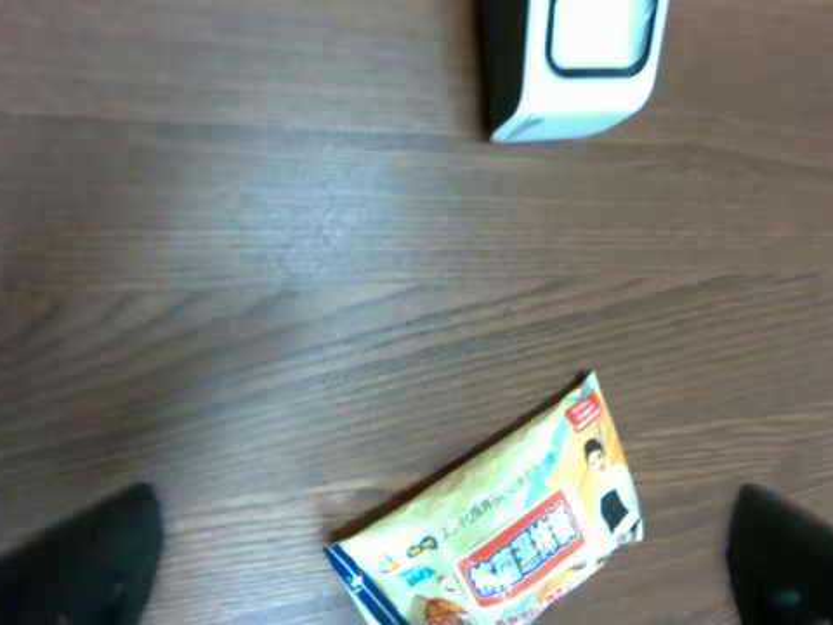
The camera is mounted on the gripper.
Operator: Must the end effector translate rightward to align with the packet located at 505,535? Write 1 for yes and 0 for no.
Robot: 1
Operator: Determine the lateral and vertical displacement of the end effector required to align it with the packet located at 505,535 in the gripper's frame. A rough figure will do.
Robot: 0.04 metres right and 0.21 metres down
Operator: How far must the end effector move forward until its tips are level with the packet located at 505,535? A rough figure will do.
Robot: 0.19 metres
